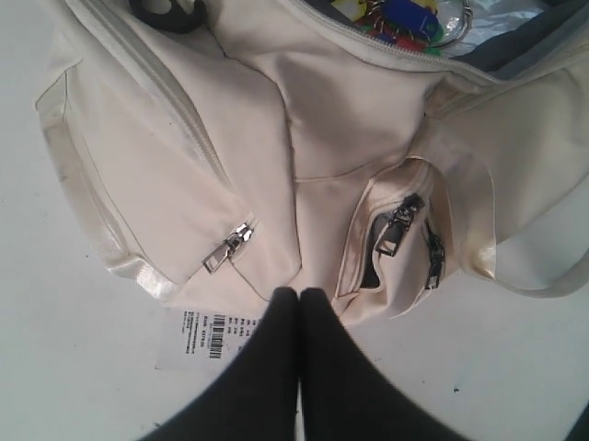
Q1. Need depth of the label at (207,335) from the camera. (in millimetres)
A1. I'd say 341 millimetres.

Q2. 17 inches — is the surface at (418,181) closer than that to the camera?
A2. Yep.

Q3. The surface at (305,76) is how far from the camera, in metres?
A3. Roughly 0.203 metres from the viewpoint.

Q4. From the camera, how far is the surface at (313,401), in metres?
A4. 0.074 metres.

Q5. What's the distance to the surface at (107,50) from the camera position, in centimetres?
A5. About 23.2 centimetres.

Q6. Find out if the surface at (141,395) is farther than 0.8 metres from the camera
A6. Nope.

